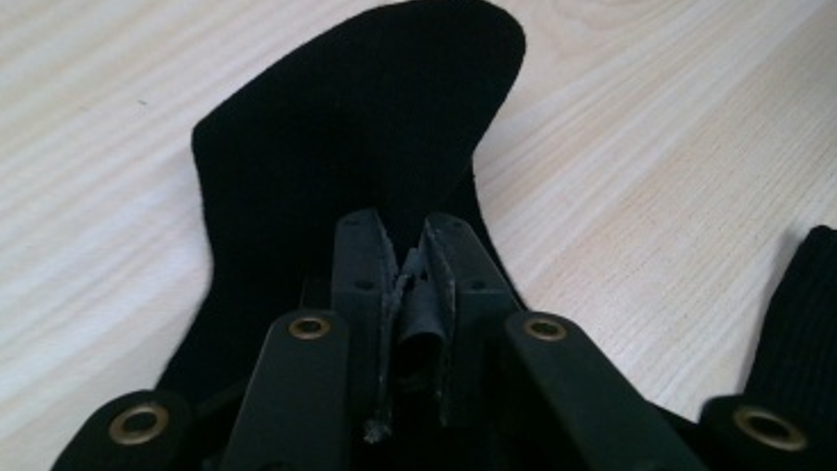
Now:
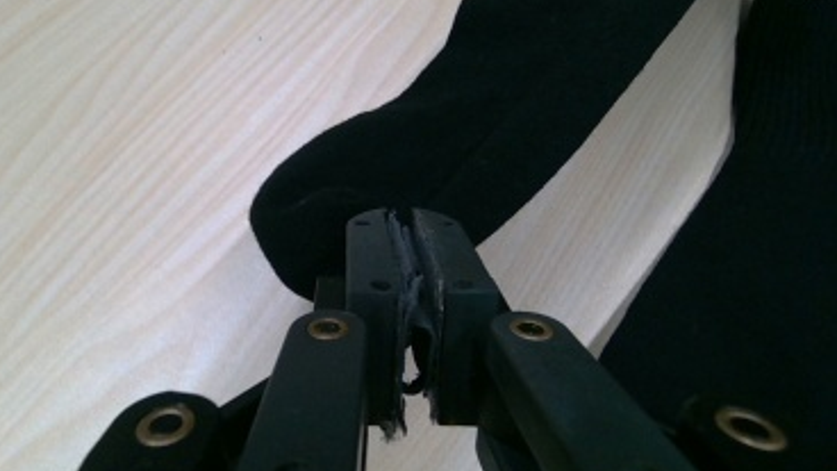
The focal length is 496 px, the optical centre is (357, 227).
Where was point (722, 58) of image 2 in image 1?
[745, 307]
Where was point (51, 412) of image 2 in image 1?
out of view
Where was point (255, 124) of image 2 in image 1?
[91, 242]
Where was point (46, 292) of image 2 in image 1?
out of view
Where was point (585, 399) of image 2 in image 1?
on the gripper
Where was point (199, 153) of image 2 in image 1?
out of view
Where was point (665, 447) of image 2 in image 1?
on the gripper
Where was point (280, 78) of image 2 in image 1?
[151, 175]
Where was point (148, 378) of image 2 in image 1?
out of view
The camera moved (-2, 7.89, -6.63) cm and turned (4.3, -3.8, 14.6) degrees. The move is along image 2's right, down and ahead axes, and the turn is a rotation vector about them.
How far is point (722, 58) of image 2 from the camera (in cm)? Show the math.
Match in image 1: (745, 307)
Lens distortion: small
Corrected for the turn = (745, 307) rotated by (-4.3, 3.8, -14.6) degrees = (817, 239)
Shift in y = 239 − 58 = 181 px
Pixels from centre = 239 − 227 = 12 px
Depth = (focal length × move down − pixels from centre × move ahead) ÷ shift = (496 × 7.89 − 12 × (-6.63)) ÷ 181 = (3913.44 − (-79.56)) ÷ 181 = 3993 ÷ 181 = 22.1 cm
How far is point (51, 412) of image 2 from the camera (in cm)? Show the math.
Match in image 1: out of view, so can't triangulate
Estimated depth ≈ 16.8 cm
